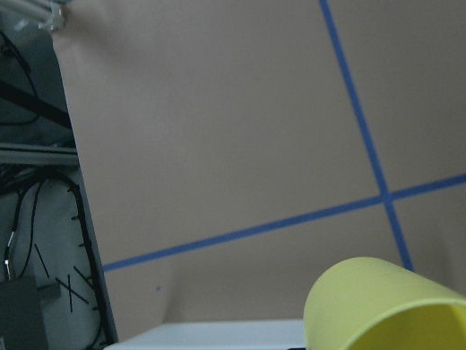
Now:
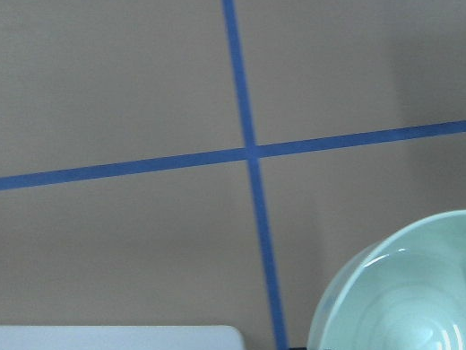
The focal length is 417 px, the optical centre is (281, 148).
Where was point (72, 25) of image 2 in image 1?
[278, 160]
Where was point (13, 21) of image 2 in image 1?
[245, 163]
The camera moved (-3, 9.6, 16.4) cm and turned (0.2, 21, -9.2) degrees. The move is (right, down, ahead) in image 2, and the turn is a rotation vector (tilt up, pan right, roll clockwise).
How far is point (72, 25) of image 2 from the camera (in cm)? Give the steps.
Same point in image 1: (278, 160)
Lens distortion: small
With the camera's turn undone = (278, 160) rotated by (-0.2, -21, 9.2) degrees = (116, 149)
Parallax in y = 149 − 25 = 124 px
Pixels from centre = 149 − 148 = 1 px
Depth = (focal length × move down − pixels from centre × move ahead) ÷ parallax = (417 × 9.6 − 1 × 16.4) ÷ 124 = (4003.2 − 16.4) ÷ 124 = 3986.8 ÷ 124 = 32.2 cm
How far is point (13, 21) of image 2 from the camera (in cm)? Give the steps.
Same point in image 1: (245, 163)
Lens distortion: small
With the camera's turn undone = (245, 163) rotated by (-0.2, -21, 9.2) degrees = (77, 146)
Parallax in y = 146 − 21 = 125 px
Pixels from centre = 146 − 148 = -2 px
Depth = (focal length × move down − pixels from centre × move ahead) ÷ parallax = (417 × 9.6 − (-2) × 16.4) ÷ 125 = (4003.2 − (-32.8)) ÷ 125 = 4036 ÷ 125 = 32.3 cm
